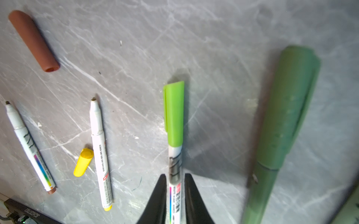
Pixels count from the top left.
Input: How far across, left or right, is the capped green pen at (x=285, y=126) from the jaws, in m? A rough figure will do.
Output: Around 0.06m to the right.
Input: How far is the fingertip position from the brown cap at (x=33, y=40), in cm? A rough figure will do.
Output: About 15cm from the brown cap at (x=33, y=40).
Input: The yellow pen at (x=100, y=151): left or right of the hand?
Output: I'd say left.
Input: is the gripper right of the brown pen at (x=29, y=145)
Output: yes
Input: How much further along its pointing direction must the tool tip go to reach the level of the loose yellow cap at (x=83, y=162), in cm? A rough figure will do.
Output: About 3cm along the axis.
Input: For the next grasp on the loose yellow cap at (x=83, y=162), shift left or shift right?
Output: Looks like left.
